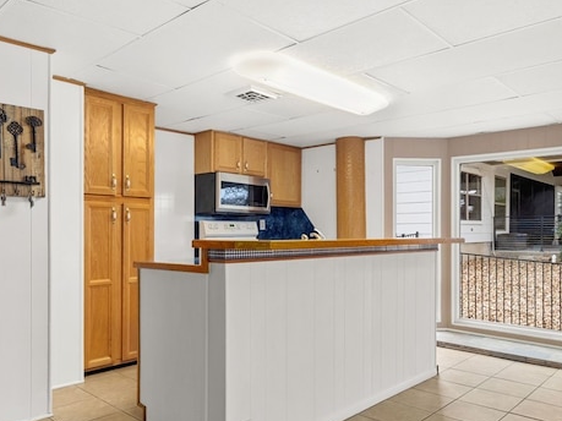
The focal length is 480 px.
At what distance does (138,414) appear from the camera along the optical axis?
9.96 feet

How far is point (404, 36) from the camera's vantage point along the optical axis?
266cm

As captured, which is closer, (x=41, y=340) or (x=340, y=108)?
(x=41, y=340)

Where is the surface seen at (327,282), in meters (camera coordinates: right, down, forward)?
(0.29, 0.44, 2.93)

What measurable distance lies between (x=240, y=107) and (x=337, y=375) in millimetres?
2378

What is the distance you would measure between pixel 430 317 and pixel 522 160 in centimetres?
233

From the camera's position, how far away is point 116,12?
96.6 inches

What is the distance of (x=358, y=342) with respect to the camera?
3149mm

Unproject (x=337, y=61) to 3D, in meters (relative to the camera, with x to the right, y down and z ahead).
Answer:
(0.36, -0.95, 3.07)

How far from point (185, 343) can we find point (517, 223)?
13.5 feet

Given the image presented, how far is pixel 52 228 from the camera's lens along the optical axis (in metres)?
3.17

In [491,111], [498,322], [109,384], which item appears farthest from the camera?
[498,322]

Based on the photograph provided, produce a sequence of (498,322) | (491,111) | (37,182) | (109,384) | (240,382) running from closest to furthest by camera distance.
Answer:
(240,382) < (37,182) < (109,384) < (491,111) < (498,322)

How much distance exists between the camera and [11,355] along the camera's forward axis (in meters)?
2.85

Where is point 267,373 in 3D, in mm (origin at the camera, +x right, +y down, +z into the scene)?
(-71, 877, 2559)

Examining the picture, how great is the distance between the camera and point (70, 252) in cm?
361

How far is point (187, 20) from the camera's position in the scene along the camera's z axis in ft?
8.25

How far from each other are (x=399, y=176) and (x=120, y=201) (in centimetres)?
316

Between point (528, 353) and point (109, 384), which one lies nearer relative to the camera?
point (109, 384)

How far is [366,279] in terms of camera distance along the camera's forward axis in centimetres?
323

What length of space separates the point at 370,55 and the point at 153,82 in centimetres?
162

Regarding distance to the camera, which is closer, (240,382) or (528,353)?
(240,382)

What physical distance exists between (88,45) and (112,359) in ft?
7.99
